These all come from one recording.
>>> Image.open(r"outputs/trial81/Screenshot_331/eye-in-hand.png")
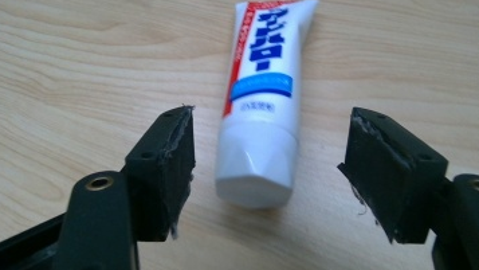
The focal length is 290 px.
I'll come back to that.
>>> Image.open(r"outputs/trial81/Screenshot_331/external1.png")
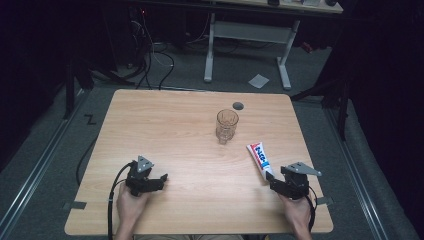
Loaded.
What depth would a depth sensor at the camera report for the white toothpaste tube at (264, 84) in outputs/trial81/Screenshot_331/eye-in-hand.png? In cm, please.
14.1

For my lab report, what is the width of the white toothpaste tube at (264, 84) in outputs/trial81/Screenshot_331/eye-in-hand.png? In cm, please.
3.7

